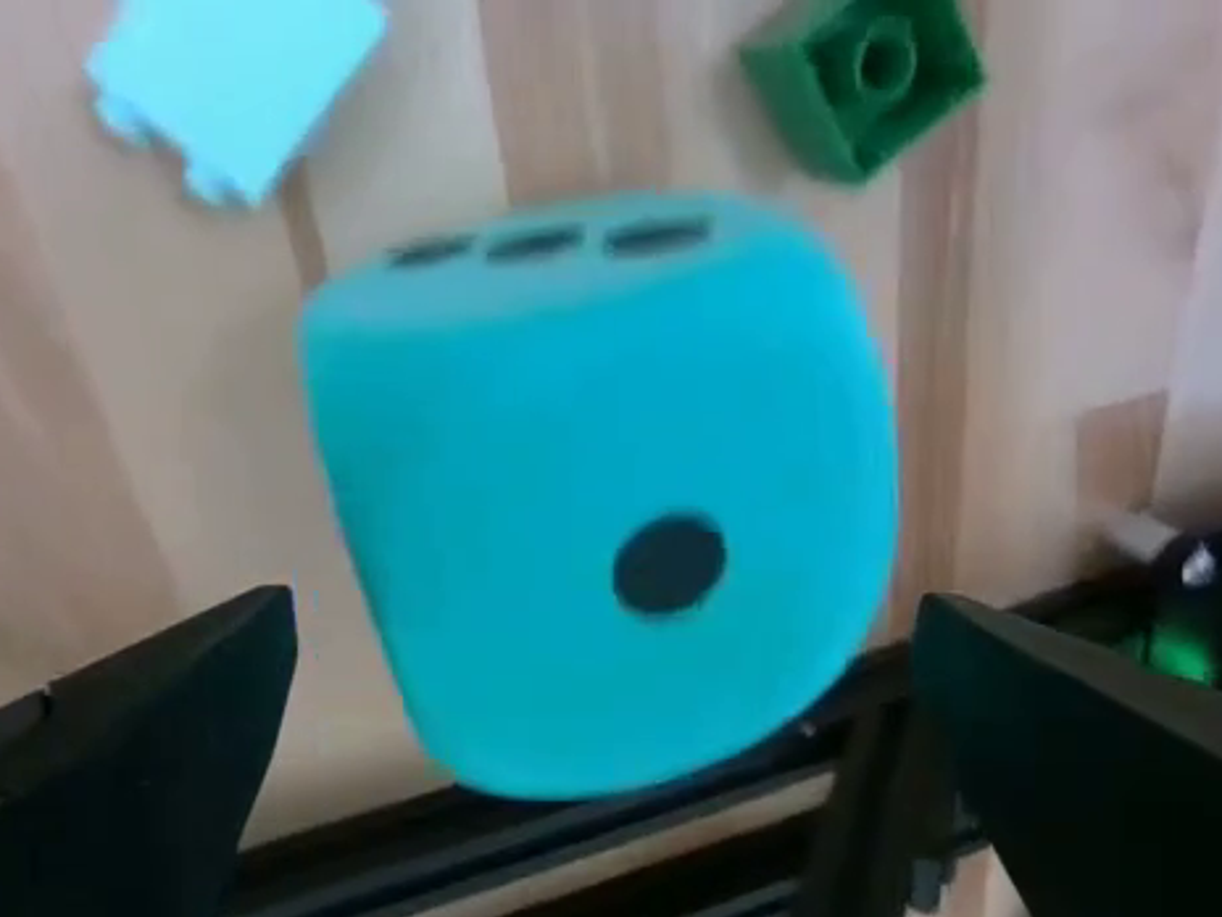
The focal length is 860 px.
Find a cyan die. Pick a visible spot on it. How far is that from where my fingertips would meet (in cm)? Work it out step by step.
Where the fingertips would meet: at (613, 623), depth: about 10.9 cm
Cyan die: at (593, 488), depth: about 11.0 cm
Ahead = object depth - fingertip depth = 11.0 - 10.9 = 0.1 cm
Right of the fingertips: about -0.2 cm
Down from the fingertips: about -1.7 cm
Straight-line distance = sqrt(ahead^2 + right^2 + down^2) = sqrt(0.1^2 + (-0.2)^2 + (-1.7)^2) = 1.7 cm
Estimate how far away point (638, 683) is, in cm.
12.4
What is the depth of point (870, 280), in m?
0.200
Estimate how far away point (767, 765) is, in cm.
22.7
